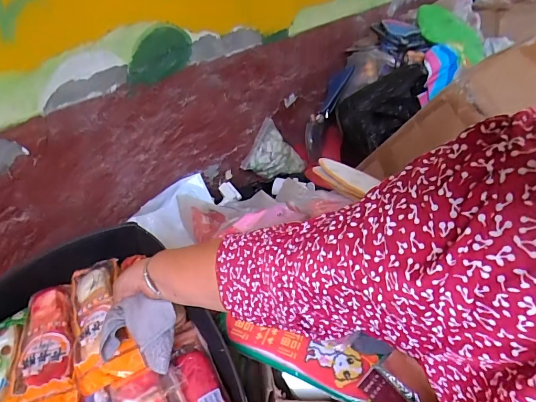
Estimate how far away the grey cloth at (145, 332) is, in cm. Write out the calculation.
Edges: (103, 324), (174, 341)
Physical size ≈ 10.4 cm
Size in the image = sqrt((174 - 103)^2 + (341 - 324)^2) = 73 px
Focal length ≈ 370 px
Distance from the camera = focal length * physical size / size in the image = 370 * 10.4 / 73 = 52.7 cm
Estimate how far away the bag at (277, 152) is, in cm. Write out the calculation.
Edges: (253, 142), (304, 169)
Physical size ≈ 21.8 cm
Size in the image = sqrt((304 - 253)^2 + (169 - 142)^2) = 58 px
Distance from the camera = focal length * physical size / size in the image = 370 * 21.8 / 58 = 139.1 cm
